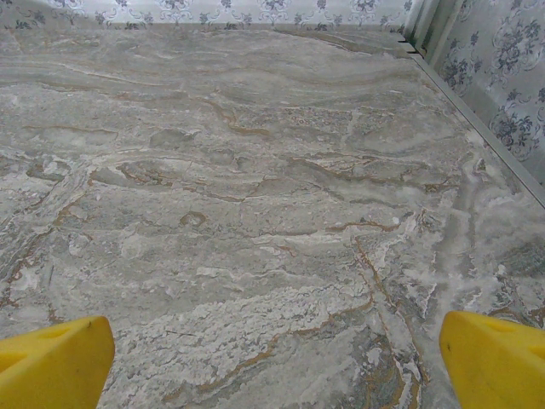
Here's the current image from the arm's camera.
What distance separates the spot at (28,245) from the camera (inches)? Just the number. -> 7.0
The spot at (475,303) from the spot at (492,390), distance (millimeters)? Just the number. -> 115
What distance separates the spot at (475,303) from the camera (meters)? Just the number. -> 0.173
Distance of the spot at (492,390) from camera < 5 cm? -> No
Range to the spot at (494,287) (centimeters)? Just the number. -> 18.1
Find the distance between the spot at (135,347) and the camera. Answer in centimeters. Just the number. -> 14.8
